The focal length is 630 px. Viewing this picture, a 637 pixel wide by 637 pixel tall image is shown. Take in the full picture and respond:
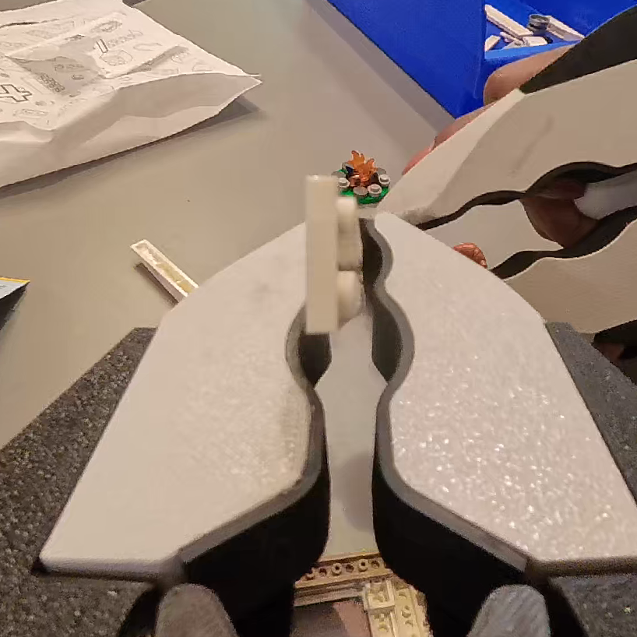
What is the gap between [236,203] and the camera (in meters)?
0.328

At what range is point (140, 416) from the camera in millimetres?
83

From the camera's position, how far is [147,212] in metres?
0.317

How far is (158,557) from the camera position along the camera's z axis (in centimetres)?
6.7

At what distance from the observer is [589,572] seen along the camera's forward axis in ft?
0.208
